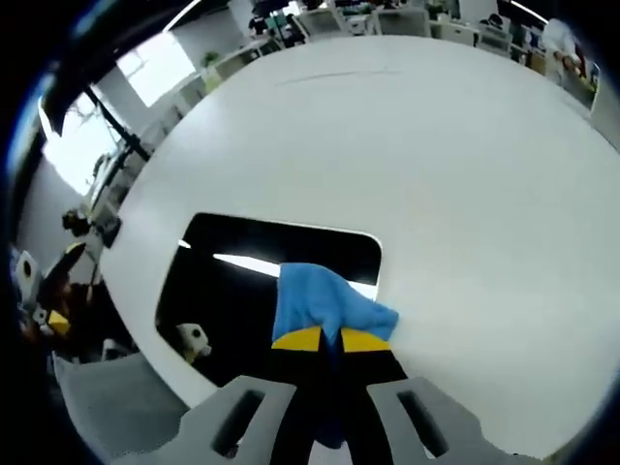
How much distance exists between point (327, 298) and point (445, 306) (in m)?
0.084

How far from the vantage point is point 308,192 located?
19.4 centimetres

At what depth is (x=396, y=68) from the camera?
0.985 feet

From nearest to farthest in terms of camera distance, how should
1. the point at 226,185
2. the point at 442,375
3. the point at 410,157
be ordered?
the point at 442,375
the point at 410,157
the point at 226,185

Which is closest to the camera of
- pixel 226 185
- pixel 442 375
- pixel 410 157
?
pixel 442 375

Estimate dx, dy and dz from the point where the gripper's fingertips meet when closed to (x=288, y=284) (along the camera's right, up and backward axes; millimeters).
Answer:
(-32, 25, -1)

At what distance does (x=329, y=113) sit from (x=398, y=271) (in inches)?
9.20

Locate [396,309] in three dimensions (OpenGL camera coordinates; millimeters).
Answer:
(53, -50, -127)

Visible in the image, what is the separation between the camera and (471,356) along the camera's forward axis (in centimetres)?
9.5

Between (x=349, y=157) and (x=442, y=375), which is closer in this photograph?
(x=442, y=375)

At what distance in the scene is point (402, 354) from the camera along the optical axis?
0.113 m

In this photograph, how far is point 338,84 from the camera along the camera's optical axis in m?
0.301

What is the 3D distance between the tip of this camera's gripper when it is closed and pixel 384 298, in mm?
36

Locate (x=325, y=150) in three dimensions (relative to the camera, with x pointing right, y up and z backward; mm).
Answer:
(6, 97, -217)

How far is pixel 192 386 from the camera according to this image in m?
0.133

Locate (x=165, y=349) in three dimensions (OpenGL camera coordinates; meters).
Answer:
(-0.178, -0.130, -0.158)

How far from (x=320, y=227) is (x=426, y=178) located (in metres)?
0.109

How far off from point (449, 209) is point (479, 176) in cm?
6.0

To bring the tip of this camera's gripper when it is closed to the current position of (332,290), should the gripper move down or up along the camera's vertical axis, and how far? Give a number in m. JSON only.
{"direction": "up", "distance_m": 0.023}

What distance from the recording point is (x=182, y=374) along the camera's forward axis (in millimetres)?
140

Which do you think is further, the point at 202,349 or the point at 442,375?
the point at 202,349

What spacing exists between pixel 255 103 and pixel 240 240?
0.347m

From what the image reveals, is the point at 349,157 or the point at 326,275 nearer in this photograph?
the point at 326,275

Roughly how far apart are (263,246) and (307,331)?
9.6 cm

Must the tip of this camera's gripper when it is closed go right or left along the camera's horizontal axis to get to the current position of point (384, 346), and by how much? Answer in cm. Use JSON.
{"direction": "right", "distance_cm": 1.9}

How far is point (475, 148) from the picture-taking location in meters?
0.167

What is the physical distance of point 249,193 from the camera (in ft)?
0.716
